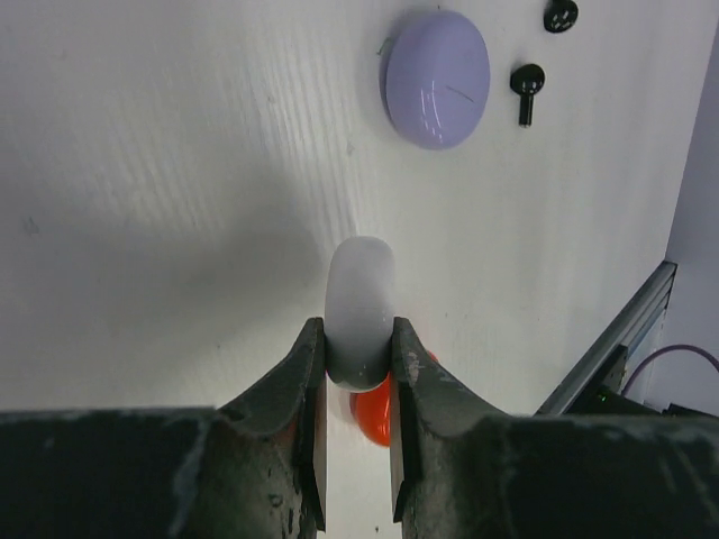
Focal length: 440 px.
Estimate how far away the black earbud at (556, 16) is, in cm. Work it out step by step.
Physical span ~ 1.8 cm
Opposite edges: (544, 16), (578, 16)
Span in the image = 578 - 544 = 34 px
Distance from the camera = focal length * physical span / span in the image = 440 * 1.8 / 34 = 23.3 cm
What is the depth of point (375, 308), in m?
0.120
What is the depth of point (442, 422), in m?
0.068
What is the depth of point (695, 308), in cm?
65.3
